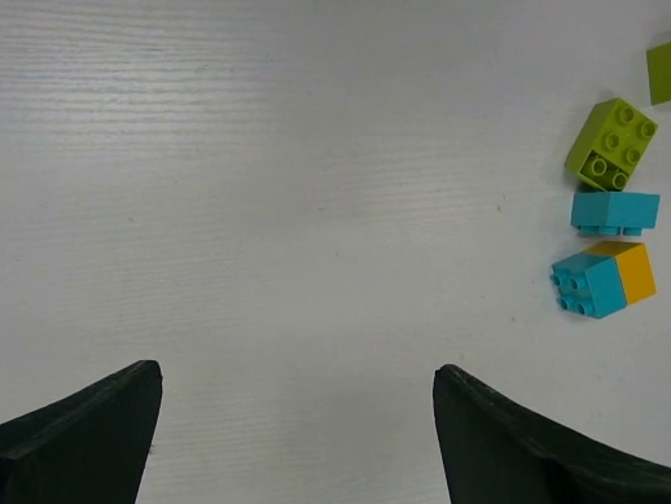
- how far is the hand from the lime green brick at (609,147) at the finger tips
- 0.243 m
